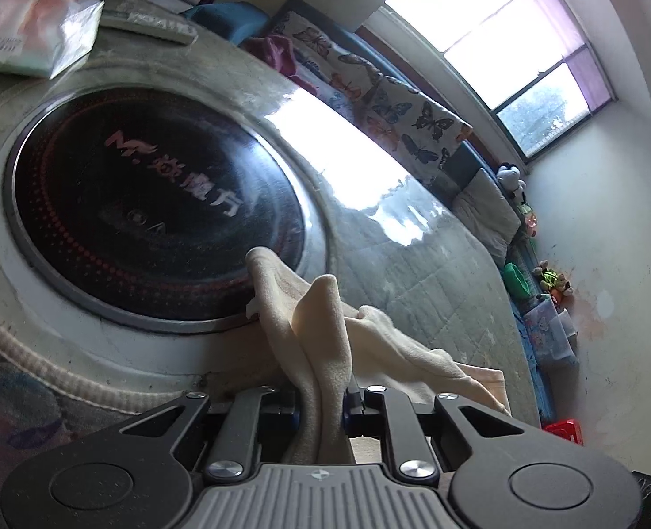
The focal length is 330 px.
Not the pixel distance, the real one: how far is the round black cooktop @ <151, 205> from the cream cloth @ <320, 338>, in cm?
I'd say 13.1 cm.
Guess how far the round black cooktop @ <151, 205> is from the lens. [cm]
It's roughly 17.9 cm from the lens.
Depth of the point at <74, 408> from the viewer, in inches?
Roughly 3.7 in.
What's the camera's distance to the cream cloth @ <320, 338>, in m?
Its depth is about 0.138 m.
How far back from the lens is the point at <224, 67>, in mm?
Its depth is about 341 mm.
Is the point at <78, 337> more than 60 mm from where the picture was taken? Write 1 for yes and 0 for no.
1
